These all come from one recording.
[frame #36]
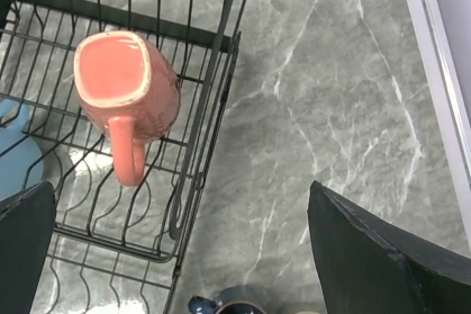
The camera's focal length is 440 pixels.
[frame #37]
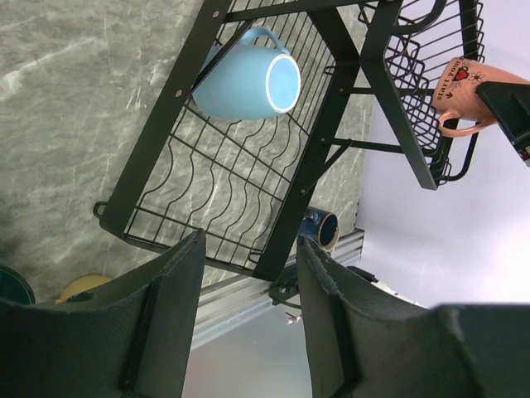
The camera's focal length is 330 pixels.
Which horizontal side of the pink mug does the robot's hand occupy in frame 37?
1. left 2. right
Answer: 1
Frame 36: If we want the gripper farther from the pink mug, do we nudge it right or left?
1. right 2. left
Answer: 1
